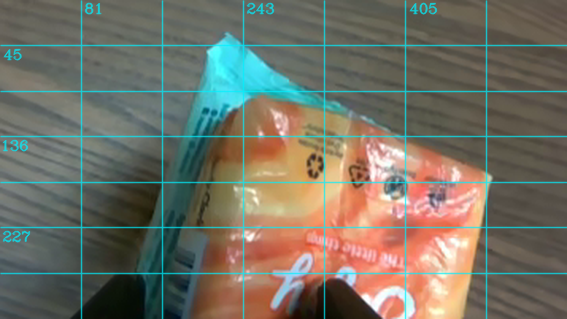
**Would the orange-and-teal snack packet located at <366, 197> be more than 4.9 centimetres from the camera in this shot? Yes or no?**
yes

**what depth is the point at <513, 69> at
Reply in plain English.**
Relative to the camera, the point at <513, 69> sits at a depth of 28.7 centimetres.

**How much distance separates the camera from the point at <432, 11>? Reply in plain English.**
In this image, the depth of the point at <432, 11> is roughly 27.5 centimetres.

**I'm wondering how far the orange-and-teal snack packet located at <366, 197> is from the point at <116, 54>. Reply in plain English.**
Between the point at <116, 54> and the orange-and-teal snack packet located at <366, 197>, the distance is 15.7 centimetres.

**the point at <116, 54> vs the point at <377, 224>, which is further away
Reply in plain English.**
Measured from the camera, the farther of the point at <116, 54> and the point at <377, 224> is the point at <116, 54>.

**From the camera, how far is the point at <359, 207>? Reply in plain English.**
From the viewpoint of this photo, the point at <359, 207> is 9.9 centimetres away.

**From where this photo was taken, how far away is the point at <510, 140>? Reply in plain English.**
The point at <510, 140> is at a depth of 27.9 centimetres.

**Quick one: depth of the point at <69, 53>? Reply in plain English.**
Relative to the camera, the point at <69, 53> sits at a depth of 21.1 centimetres.

